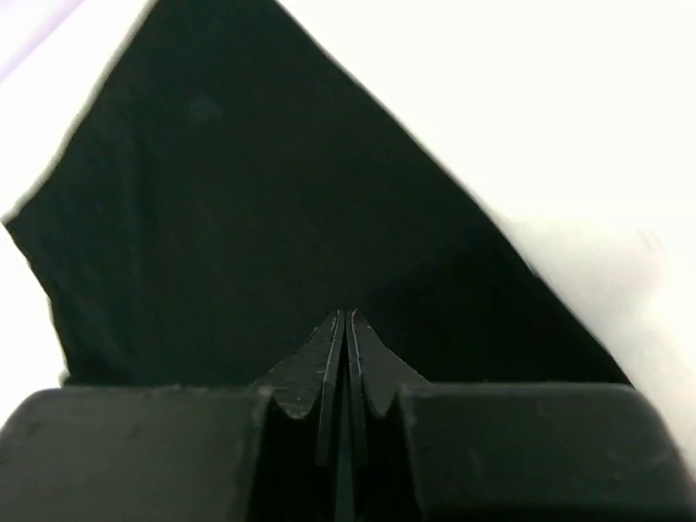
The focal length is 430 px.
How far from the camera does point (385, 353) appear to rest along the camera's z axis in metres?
0.100

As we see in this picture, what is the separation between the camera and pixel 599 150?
0.157 meters

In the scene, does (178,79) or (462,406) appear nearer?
(462,406)

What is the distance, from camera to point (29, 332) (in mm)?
243

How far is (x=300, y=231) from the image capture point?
0.634 ft

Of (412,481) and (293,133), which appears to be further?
(293,133)

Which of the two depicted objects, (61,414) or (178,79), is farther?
(178,79)

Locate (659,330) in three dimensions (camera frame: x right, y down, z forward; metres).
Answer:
(0.112, 0.025, 0.152)

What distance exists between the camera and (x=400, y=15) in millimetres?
179

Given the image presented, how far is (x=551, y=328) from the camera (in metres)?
0.164

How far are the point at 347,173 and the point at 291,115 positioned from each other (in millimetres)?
38

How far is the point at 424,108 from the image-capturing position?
176 mm

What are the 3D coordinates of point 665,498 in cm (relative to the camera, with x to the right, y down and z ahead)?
(2.1, 1.6, 2.8)

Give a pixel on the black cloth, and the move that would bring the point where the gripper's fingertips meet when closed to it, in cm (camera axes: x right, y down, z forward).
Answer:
(218, 218), offset (-5.9, -3.9, 5.7)

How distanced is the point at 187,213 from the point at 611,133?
18.6 centimetres

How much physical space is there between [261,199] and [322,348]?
0.368 feet

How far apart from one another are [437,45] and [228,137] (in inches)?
4.03

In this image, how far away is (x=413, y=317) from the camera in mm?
179
